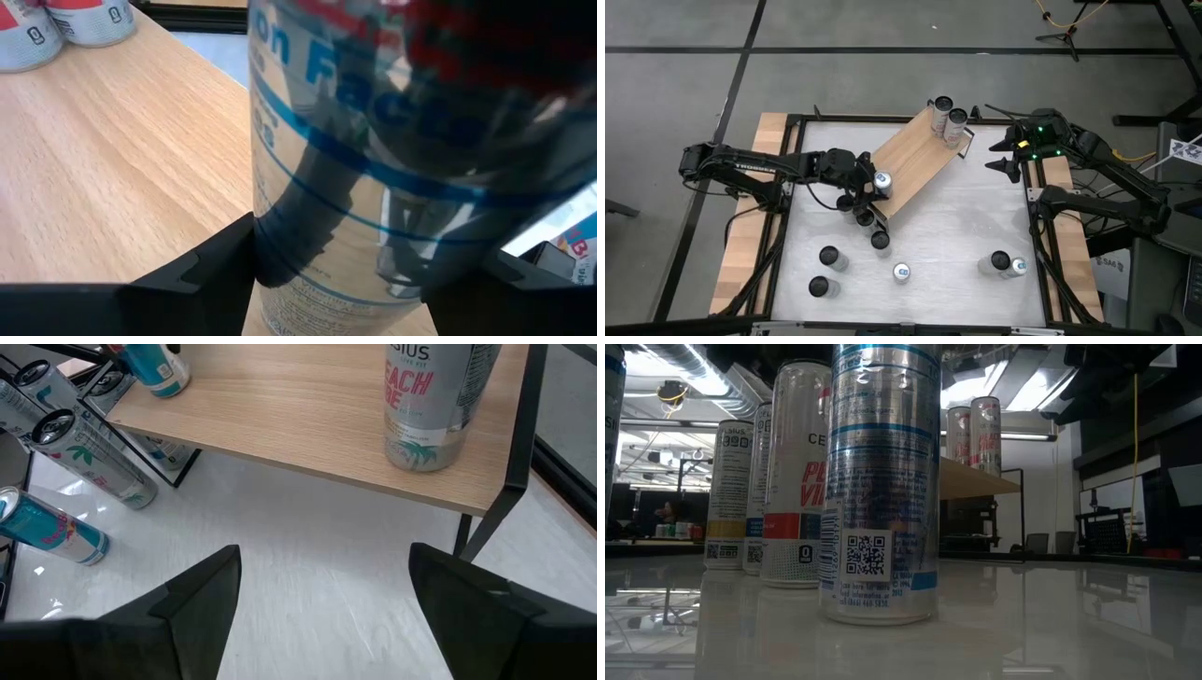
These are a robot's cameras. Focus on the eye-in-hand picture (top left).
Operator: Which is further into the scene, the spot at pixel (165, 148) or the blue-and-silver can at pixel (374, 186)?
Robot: the spot at pixel (165, 148)
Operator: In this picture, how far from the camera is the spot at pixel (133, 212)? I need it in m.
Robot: 0.153 m
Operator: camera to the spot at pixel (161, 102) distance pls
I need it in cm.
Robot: 20.7 cm
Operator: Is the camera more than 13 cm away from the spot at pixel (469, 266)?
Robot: nope
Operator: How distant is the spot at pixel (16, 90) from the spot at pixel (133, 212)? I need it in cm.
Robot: 14.6 cm
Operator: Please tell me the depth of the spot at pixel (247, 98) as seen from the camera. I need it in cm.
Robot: 21.3 cm
